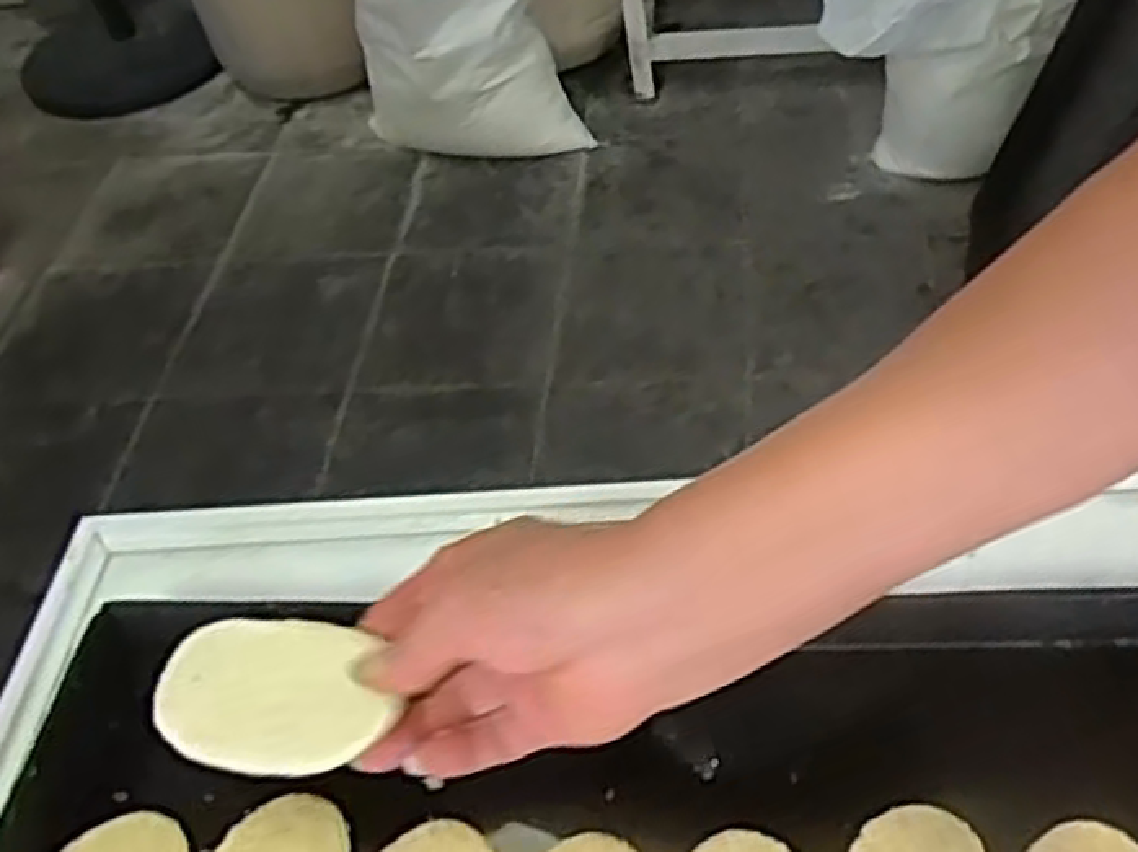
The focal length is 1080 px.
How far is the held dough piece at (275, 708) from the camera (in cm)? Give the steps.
Edges: (151, 702), (402, 702)
Real size ≈ 10.0 cm
Apparent size = 402 − 151 = 251 px
Distance from the camera = focal length × real size ÷ apparent size = 1080 × 10.0 ÷ 251 = 43.0 cm
